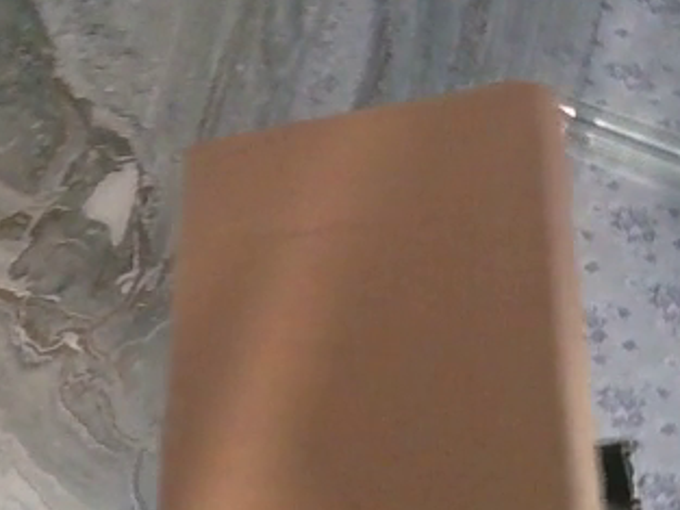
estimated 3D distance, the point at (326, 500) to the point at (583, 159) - 34.9 inches
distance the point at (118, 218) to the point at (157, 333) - 2.1 inches
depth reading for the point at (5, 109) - 6.2 inches
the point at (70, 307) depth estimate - 8.0 inches
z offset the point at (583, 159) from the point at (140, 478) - 25.3 inches
